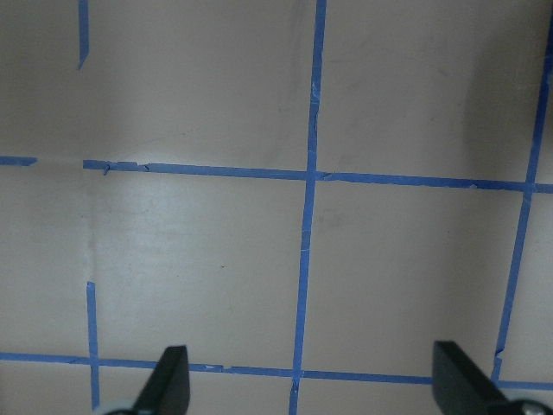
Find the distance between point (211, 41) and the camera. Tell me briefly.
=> Depth: 410 mm.
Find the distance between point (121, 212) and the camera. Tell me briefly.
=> Depth: 447 mm.
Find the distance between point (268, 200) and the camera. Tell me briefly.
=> Depth: 441 mm.
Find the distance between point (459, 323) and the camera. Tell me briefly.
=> Depth: 466 mm.
